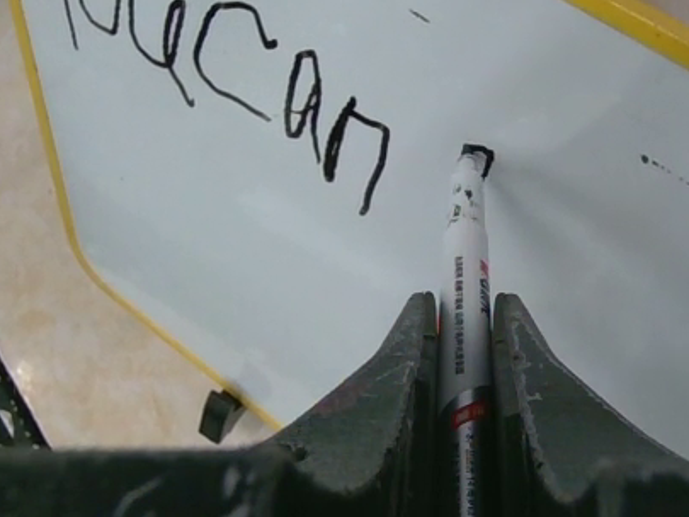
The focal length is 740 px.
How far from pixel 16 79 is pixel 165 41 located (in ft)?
0.933

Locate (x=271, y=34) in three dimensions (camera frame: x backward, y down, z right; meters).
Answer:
(-0.212, -0.063, -0.020)

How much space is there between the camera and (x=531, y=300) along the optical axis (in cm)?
20.4

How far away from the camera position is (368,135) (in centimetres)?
21.0

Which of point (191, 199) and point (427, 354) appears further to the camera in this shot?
point (191, 199)

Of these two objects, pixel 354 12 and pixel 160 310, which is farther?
pixel 160 310

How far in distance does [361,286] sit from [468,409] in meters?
0.157

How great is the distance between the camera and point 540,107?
0.539ft

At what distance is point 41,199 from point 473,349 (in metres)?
0.414

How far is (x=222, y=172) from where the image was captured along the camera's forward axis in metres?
0.271

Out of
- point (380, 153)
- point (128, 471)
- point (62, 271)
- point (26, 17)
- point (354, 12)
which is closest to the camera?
point (128, 471)

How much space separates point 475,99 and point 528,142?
17 millimetres

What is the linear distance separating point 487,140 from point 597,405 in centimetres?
10.8

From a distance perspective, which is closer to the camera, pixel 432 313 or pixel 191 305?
pixel 432 313

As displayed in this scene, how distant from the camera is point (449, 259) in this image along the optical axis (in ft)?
0.489

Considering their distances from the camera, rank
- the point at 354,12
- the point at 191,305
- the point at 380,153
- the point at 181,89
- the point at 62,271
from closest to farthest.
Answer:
the point at 354,12 → the point at 380,153 → the point at 181,89 → the point at 191,305 → the point at 62,271

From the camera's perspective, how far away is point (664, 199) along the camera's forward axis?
159 mm

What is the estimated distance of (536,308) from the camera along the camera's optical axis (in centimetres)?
20.5

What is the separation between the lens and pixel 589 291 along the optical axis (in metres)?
0.188

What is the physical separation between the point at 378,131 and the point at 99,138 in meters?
0.149

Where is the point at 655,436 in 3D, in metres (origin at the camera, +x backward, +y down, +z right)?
(-0.207, 0.053, 0.091)

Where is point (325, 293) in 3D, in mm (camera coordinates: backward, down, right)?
(-279, 12, -5)

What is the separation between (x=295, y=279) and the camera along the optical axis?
0.285 metres
